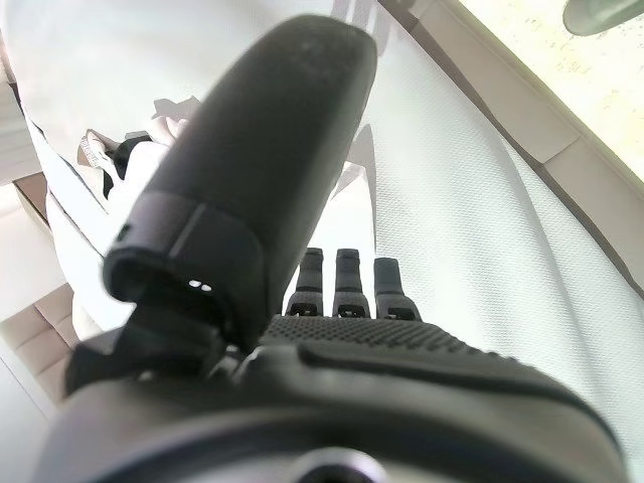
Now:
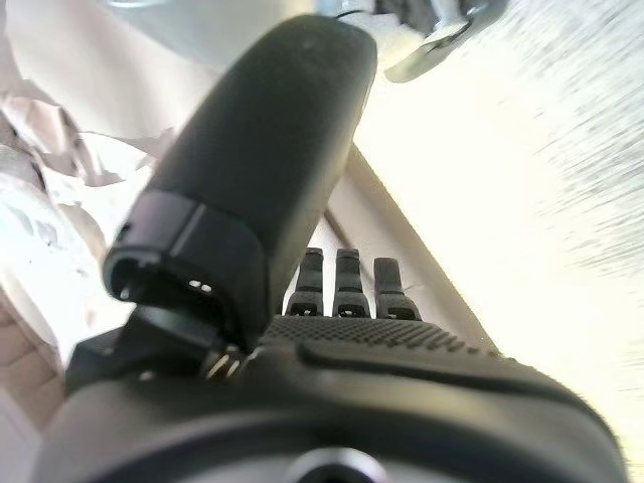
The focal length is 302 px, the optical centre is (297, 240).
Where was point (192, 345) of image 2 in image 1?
on the gripper
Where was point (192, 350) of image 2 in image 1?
on the gripper
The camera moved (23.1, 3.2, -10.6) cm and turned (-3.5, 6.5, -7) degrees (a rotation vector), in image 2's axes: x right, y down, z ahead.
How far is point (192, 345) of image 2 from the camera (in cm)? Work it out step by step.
Match in image 1: it moves with the camera, so can't triangulate
Depth ≈ 4.7 cm
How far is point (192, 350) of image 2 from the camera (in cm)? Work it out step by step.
Match in image 1: it moves with the camera, so can't triangulate
Depth ≈ 4.7 cm
